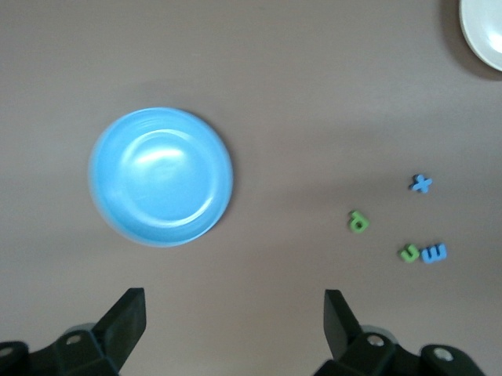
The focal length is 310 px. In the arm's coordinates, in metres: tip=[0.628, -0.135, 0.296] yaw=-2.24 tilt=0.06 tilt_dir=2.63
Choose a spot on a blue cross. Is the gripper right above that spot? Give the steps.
Blue cross: pixel (422, 183)
Where the gripper would land: (244, 202)
Gap right in the image: about 0.270 m
Gap up in the image: about 0.025 m
Image right, in the arm's axes = (cos(yaw), sin(yaw)) = (cos(-2.24), sin(-2.24)) = (-0.620, -0.784)
Image up, in the arm's axes = (-sin(yaw), cos(yaw)) = (0.784, -0.620)
Move = gap right * image right + gap up * image up = 0.270 * (-0.620, -0.784) + 0.025 * (0.784, -0.620) = (-0.148, -0.227) m
Target = tip + move = (0.628, -0.135) + (-0.148, -0.227) = (0.480, -0.362) m
Distance to move = sqrt((-0.148)^2 + (-0.227)^2) = 0.271 m
Lined up (within 0.02 m)? 0.271 >= 0.02, so no
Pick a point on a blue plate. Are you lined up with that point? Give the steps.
Blue plate: pixel (161, 179)
Where the gripper would land: (244, 202)
Gap right in the image: about -0.125 m
Gap up in the image: about 0.037 m
Image right, in the arm's axes = (cos(yaw), sin(yaw)) = (cos(-2.24), sin(-2.24)) = (-0.620, -0.784)
Image up, in the arm's axes = (-sin(yaw), cos(yaw)) = (0.784, -0.620)
Move = gap right * image right + gap up * image up = -0.125 * (-0.620, -0.784) + 0.037 * (0.784, -0.620) = (0.107, 0.075) m
Target = tip + move = (0.628, -0.135) + (0.107, 0.075) = (0.735, -0.060) m
Distance to move = sqrt(0.107^2 + 0.075^2) = 0.131 m
Lined up (within 0.02 m)? 0.131 >= 0.02, so no
